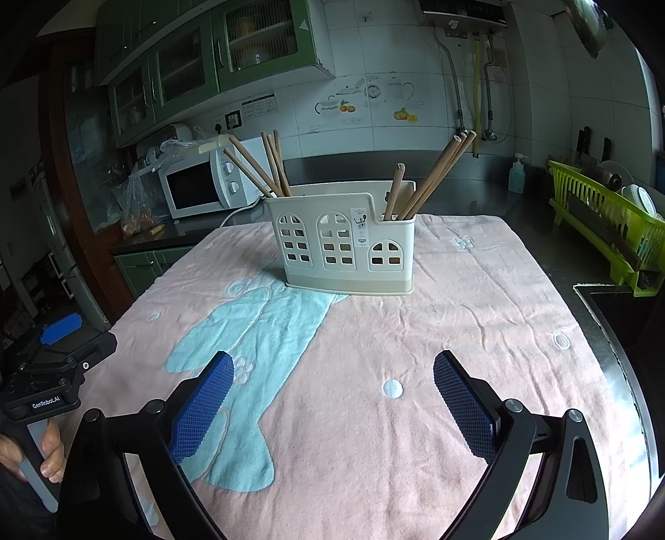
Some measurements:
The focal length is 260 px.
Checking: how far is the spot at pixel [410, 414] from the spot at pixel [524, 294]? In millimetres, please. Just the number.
251
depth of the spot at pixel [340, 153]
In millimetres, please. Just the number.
1024
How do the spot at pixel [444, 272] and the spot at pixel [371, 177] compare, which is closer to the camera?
spot at pixel [444, 272]
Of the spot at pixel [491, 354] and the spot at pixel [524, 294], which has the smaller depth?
spot at pixel [491, 354]
